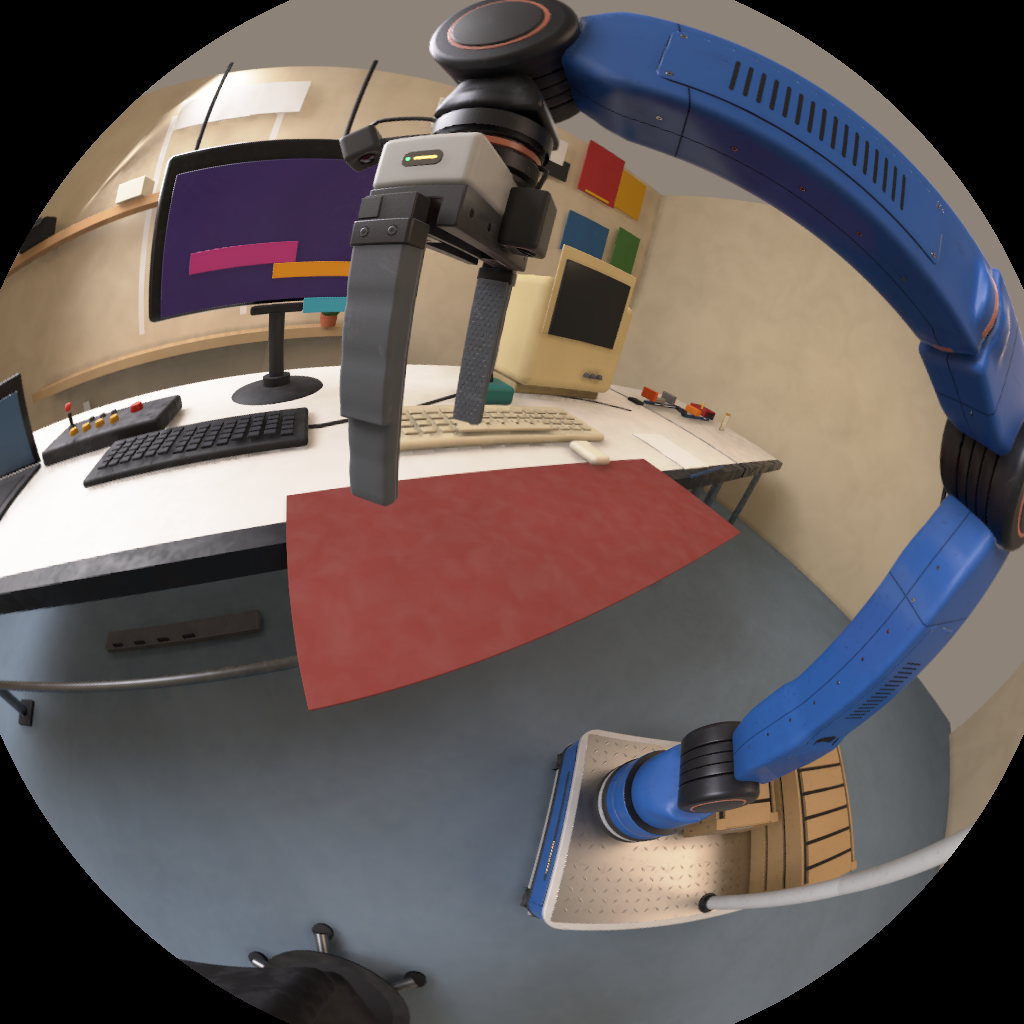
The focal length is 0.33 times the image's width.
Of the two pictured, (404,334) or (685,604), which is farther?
(685,604)

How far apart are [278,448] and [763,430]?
127.24 inches

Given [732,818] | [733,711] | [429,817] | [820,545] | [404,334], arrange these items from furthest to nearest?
1. [820,545]
2. [733,711]
3. [429,817]
4. [732,818]
5. [404,334]

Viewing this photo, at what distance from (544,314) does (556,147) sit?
3.484 feet

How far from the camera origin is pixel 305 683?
0.26 m

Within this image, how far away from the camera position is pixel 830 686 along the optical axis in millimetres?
212

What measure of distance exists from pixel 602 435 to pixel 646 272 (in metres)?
3.29

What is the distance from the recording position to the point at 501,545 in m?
0.51

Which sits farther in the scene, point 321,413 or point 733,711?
point 733,711

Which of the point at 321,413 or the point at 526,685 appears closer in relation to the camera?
the point at 321,413

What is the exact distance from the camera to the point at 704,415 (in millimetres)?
1965

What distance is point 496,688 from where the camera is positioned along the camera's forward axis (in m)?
1.04

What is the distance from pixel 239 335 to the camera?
4.721 ft

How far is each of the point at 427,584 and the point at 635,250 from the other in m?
3.88

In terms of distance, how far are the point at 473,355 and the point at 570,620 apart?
333 millimetres

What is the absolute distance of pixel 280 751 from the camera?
64.7 cm

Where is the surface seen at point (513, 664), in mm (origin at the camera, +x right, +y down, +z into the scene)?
(5, 552, 1133)

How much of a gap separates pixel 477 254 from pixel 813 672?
52.0cm

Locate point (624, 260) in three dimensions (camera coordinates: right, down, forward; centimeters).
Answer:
(116.5, -260.4, 266.8)

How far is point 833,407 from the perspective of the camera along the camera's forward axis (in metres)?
1.70

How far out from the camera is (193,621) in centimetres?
81.4

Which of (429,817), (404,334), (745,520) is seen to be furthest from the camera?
(745,520)

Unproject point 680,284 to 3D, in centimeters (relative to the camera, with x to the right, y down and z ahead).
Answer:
(172.3, -232.6, 258.7)
